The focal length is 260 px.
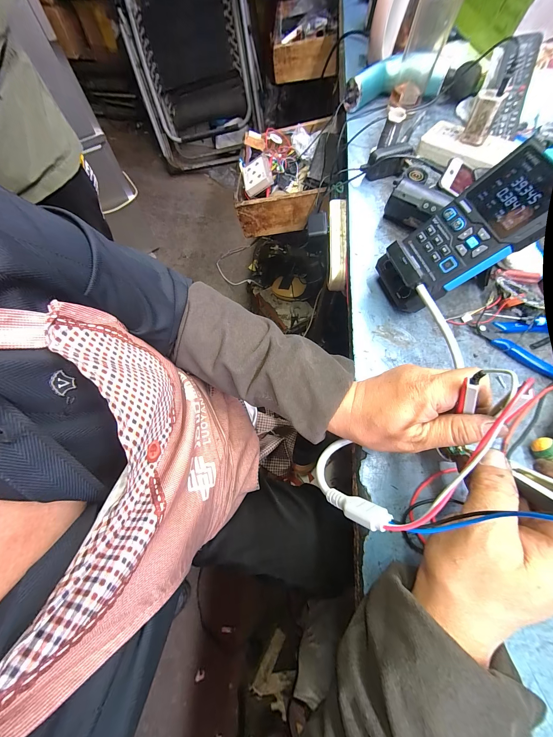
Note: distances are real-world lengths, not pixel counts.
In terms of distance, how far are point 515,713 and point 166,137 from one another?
2.21 metres

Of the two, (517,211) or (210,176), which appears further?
(210,176)

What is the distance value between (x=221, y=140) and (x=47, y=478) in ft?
6.52

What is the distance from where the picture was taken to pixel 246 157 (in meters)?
0.71

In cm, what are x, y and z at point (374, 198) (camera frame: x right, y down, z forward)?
(16.8, -29.5, 44.2)

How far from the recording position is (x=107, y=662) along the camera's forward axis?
0.16 m

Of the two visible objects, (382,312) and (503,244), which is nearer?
(503,244)

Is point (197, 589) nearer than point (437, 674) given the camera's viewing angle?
No

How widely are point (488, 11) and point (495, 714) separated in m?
0.96

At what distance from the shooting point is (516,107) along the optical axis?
44.5 cm

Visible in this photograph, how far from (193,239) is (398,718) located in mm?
1680

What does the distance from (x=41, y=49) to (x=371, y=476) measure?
1202 mm

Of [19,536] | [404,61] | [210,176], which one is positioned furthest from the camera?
[210,176]

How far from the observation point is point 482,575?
0.17 m

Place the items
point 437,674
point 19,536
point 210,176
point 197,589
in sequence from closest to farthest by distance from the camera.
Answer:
point 19,536 → point 437,674 → point 197,589 → point 210,176

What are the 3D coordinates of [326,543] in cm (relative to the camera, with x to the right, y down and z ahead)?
(6.2, 21.6, 33.7)

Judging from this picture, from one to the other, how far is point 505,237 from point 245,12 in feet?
5.68

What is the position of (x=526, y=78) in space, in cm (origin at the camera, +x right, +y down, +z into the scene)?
(43.0, -50.1, 43.8)

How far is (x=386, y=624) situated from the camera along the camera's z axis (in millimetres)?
202

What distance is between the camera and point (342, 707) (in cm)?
19.3

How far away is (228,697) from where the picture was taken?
2.674 feet

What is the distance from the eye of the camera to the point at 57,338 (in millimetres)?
157

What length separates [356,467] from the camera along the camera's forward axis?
0.986 feet
